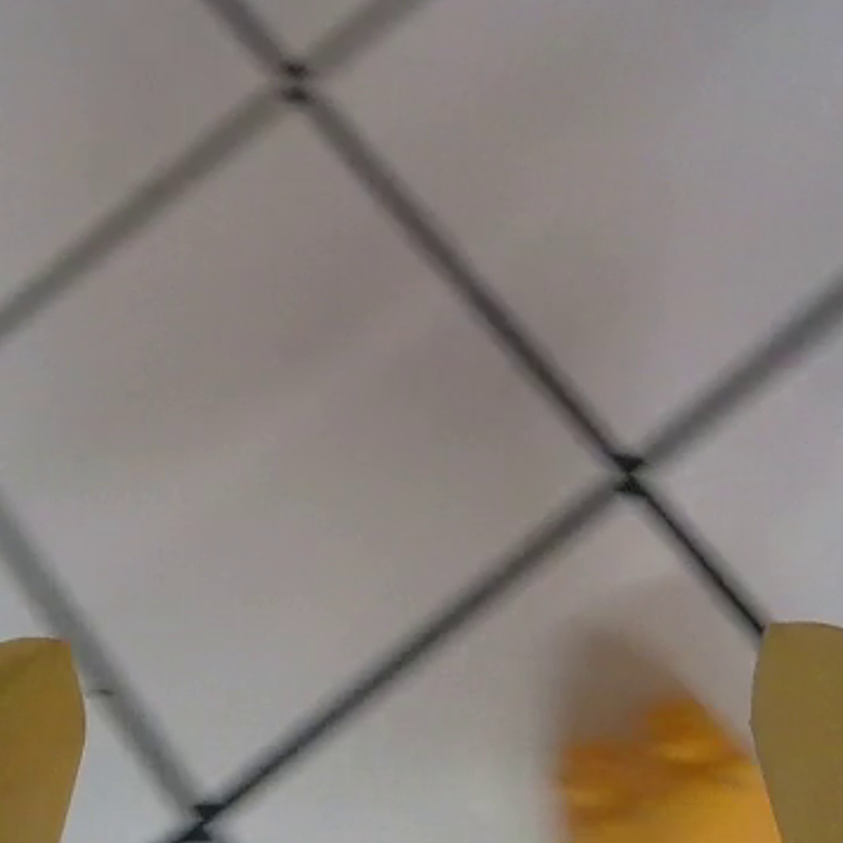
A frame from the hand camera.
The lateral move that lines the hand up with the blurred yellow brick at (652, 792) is 1.4 in right.
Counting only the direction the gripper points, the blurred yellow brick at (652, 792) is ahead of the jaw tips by 1.0 in.
